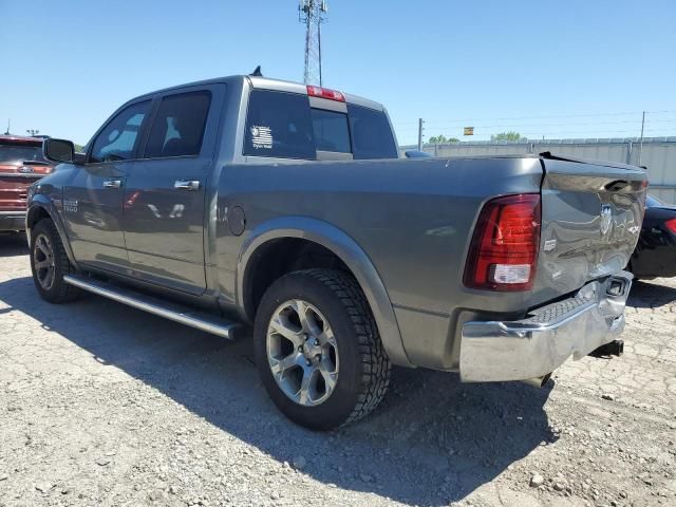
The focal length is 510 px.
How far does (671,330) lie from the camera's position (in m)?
4.80

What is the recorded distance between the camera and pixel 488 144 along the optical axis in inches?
645

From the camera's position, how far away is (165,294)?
3830mm

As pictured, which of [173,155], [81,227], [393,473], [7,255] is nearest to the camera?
[393,473]

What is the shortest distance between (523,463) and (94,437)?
222 centimetres

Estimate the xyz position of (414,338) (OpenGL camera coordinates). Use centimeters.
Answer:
(35, -39, -236)

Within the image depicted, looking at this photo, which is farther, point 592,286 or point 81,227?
point 81,227

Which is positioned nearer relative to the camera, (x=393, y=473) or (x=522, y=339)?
(x=522, y=339)

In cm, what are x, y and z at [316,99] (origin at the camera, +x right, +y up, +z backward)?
(-17, 117, -392)

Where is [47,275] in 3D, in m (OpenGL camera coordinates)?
(-2.96, -0.22, -5.23)

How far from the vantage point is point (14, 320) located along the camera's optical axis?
15.4 ft

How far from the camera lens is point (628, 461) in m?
2.59

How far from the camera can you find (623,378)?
11.9 feet

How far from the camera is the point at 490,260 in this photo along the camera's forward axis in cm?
210

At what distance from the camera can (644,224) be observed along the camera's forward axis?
5.82m

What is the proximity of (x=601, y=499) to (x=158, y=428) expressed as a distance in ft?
7.30

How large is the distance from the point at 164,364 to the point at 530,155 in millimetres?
2862

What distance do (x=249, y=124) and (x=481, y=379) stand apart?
2.19 meters

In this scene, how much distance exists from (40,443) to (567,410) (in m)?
2.96

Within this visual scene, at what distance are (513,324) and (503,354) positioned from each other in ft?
0.42

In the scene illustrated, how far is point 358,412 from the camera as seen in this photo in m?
2.62

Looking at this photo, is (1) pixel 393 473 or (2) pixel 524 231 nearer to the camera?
(2) pixel 524 231

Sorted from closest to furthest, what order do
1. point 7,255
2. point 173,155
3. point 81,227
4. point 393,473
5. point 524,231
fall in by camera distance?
point 524,231 → point 393,473 → point 173,155 → point 81,227 → point 7,255
